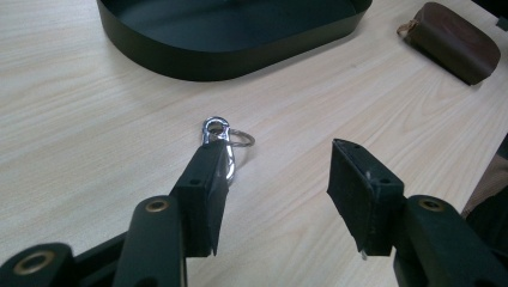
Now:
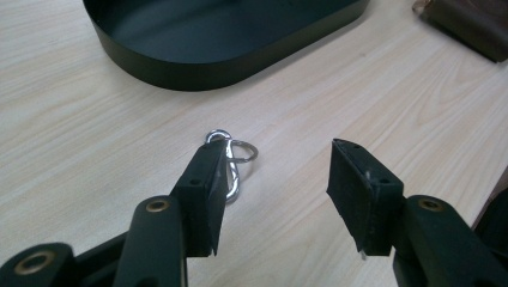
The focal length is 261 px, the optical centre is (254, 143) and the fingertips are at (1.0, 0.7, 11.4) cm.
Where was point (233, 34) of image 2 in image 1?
[233, 33]
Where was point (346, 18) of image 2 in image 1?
[339, 32]
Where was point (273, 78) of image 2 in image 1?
[270, 77]
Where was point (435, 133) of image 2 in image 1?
[419, 140]
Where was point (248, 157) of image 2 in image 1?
[244, 144]
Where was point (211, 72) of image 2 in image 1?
[212, 63]
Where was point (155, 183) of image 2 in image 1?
[150, 163]
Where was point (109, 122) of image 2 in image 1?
[106, 101]
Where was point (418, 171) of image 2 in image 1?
[405, 172]
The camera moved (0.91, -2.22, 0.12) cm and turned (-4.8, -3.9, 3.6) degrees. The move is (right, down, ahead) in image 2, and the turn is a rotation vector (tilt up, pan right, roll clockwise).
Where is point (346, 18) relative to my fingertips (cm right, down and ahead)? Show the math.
Match in image 1: (339, 32)
Lens distortion: small
Without the rotation = (339, 32) rotated by (4.8, 3.9, -3.6) degrees = (355, -4)
Shift in y = -4 - 18 = -22 px
Pixels from centre = -4 - 143 = -147 px
Depth = (focal length * move down - pixels from centre * move ahead) / shift = (261 * (-2.22) - (-147) * 0.12) / (-22) = (-579.42 - (-17.64)) / (-22) = -561.78 / (-22) = 25.5 cm
Right of the camera ~ 9.1 cm
Down from the camera ~ -12.4 cm
From the fingertips = (right, down, depth) - fingertips = (9.1, -12.4, 25.5) - (1.0, 0.7, 11.4) = (8.1, -13.1, 14.1) cm
Would closing now pinch that exact spot? no
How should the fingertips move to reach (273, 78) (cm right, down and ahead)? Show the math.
Match in image 1: (270, 77)
Lens distortion: small
Without the rotation = (270, 77) rotated by (4.8, 3.9, -3.6) degrees = (284, 51)
Shift in y = 51 - 78 = -27 px
Pixels from centre = 51 - 143 = -92 px
Depth = (focal length * move down - pixels from centre * move ahead) / shift = (261 * (-2.22) - (-92) * 0.12) / (-27) = (-579.42 - (-11.04)) / (-27) = -568.38 / (-27) = 21.1 cm
Right of the camera = (x - centre x) * depth / focal length = (273 - 254) * 21.1 / 261 = 1.5 cm
Down from the camera = (y - centre y) * depth / focal length = (78 - 143) * 21.1 / 261 = -5.3 cm
From the fingertips = (right, down, depth) - fingertips = (1.5, -5.3, 21.1) - (1.0, 0.7, 11.4) = (0.5, -6.0, 9.7) cm
Would closing now pinch that exact spot? no
